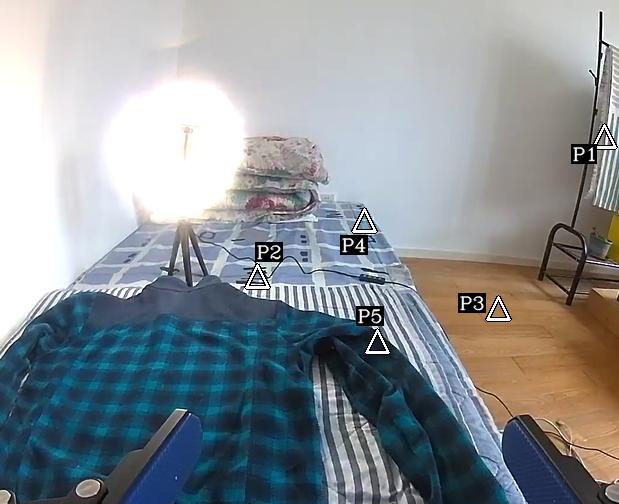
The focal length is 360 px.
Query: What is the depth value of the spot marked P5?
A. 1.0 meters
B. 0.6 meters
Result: B.
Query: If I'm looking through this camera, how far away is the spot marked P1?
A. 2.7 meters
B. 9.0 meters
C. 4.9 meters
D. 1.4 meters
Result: D.
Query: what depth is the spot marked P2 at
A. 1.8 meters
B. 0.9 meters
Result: B.
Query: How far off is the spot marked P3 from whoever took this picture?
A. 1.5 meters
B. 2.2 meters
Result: A.
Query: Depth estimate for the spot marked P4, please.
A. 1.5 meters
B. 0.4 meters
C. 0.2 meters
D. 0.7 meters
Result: A.
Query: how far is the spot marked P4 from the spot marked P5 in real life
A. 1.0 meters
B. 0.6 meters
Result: A.
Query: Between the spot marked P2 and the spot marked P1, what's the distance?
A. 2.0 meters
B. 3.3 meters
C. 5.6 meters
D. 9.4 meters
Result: A.
